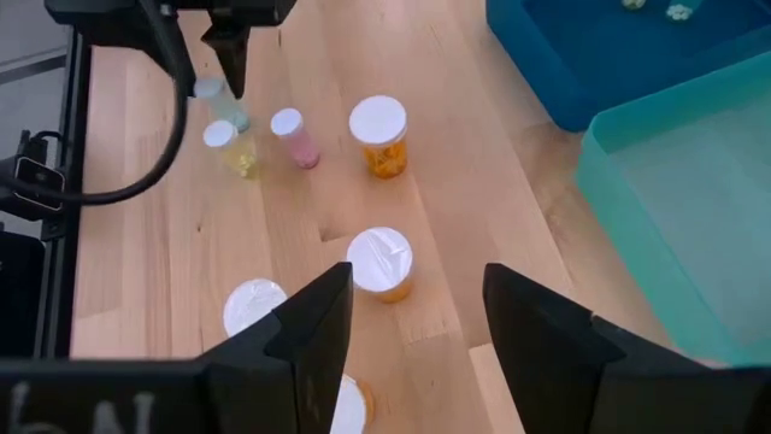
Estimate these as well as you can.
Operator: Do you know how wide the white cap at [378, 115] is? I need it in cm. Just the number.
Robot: 4.5
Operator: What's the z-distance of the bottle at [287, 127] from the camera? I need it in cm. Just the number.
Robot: 31.8
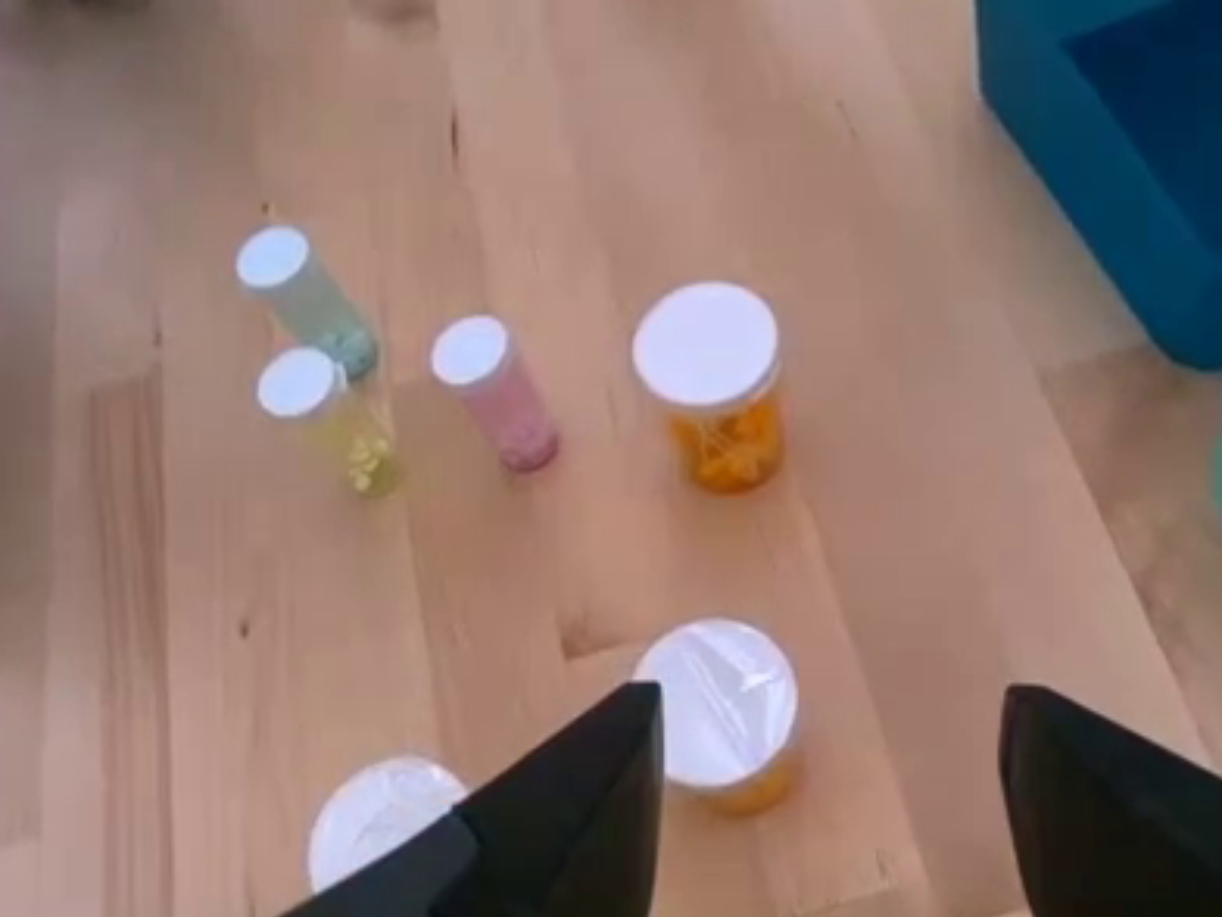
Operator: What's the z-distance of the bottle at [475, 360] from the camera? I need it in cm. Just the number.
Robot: 32.1
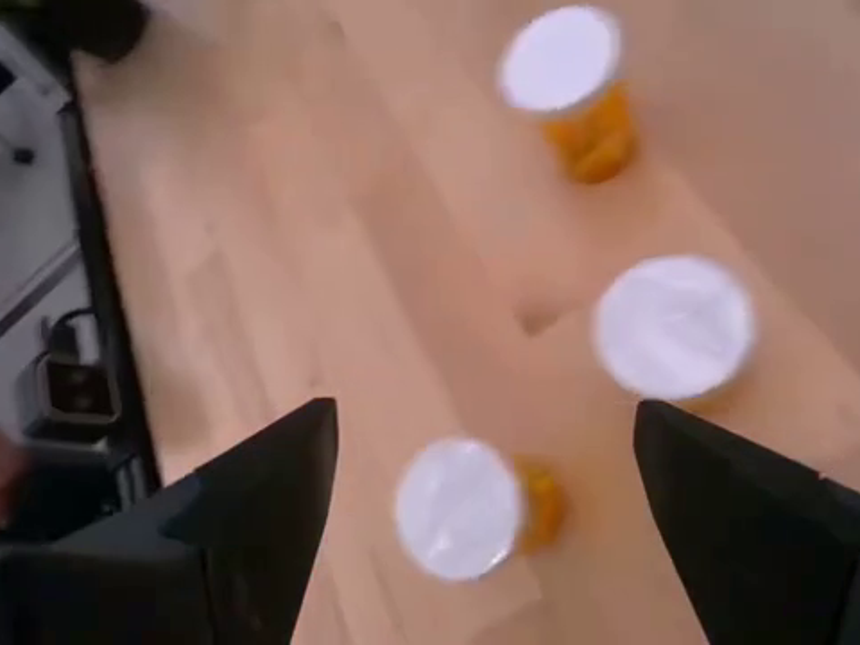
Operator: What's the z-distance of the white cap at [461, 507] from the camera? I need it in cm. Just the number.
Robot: 18.8
